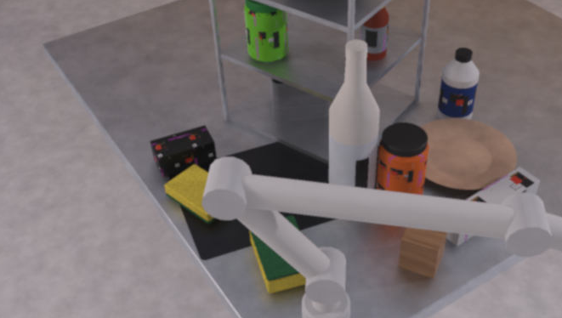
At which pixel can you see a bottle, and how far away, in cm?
(354,125), 102.2 cm

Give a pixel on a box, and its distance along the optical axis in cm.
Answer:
(183, 150), 121.9 cm

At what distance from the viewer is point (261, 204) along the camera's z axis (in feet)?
2.71

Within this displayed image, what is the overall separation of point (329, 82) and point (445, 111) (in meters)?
0.27

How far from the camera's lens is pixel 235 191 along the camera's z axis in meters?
0.81

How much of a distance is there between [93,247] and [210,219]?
129.8cm

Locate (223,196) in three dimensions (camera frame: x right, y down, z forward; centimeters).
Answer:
(-6.7, 4.4, 81.5)

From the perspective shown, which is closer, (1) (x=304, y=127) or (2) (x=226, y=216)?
(2) (x=226, y=216)

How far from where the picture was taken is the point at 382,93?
137.8cm

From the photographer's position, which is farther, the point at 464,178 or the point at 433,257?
the point at 464,178

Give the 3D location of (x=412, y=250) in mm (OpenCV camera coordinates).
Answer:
(194, 135, 1022)

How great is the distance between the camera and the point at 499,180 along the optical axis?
113.9 centimetres

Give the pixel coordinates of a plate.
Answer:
(467, 154)

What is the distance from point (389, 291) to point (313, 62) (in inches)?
16.68

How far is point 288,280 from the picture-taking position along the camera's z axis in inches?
40.28

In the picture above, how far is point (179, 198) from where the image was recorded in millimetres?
1168

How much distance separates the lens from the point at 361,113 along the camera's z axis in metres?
1.02

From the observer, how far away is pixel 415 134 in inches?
42.27

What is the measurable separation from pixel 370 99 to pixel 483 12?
724mm
